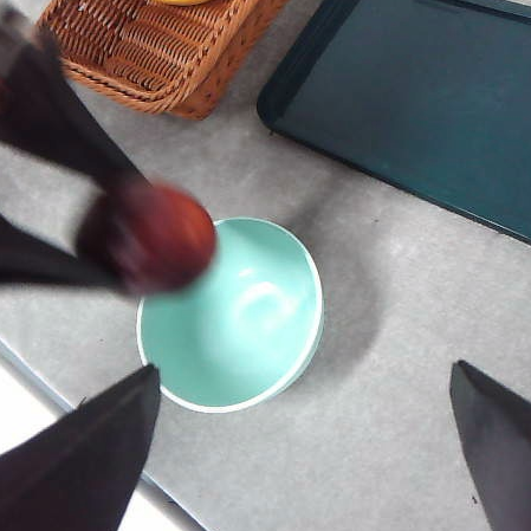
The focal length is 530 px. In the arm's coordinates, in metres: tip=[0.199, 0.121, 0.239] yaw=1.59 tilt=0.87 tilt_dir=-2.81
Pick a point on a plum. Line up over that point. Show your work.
Plum: at (160, 239)
Where the gripper would land: (430, 457)
Error right in the picture ≈ -0.077 m
Error up in the picture ≈ 0.067 m
Picture right, in the arm's axes = (cos(yaw), sin(yaw)) = (cos(1.59), sin(1.59)) = (-0.019, 1.000)
Picture up, in the arm's axes = (-sin(yaw), cos(yaw)) = (-1.000, -0.019)
Move = error right × picture right + error up × picture up = -0.077 × (-0.019, 1.000) + 0.067 × (-1.000, -0.019) = (-0.066, -0.078) m
Goal = tip + move = (0.199, 0.121) + (-0.066, -0.078) = (0.133, 0.043) m
Distance to move = √((-0.066)² + (-0.078)²) = 0.102 m
Lined up to begin with (within 0.02 m)? 0.102 ≥ 0.02, so no
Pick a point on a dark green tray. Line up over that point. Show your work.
Dark green tray: at (473, 98)
Where the gripper would land: (430, 457)
Error right in the picture ≈ 0.053 m
Error up in the picture ≈ 0.236 m
Picture right, in the arm's axes = (cos(yaw), sin(yaw)) = (cos(1.59), sin(1.59)) = (-0.019, 1.000)
Picture up, in the arm's axes = (-sin(yaw), cos(yaw)) = (-1.000, -0.019)
Move = error right × picture right + error up × picture up = 0.053 × (-0.019, 1.000) + 0.236 × (-1.000, -0.019) = (-0.237, 0.049) m
Goal = tip + move = (0.199, 0.121) + (-0.237, 0.049) = (-0.038, 0.170) m
Distance to move = √((-0.237)² + 0.049²) = 0.242 m
Lined up to begin with (within 0.02 m)? 0.242 ≥ 0.02, so no
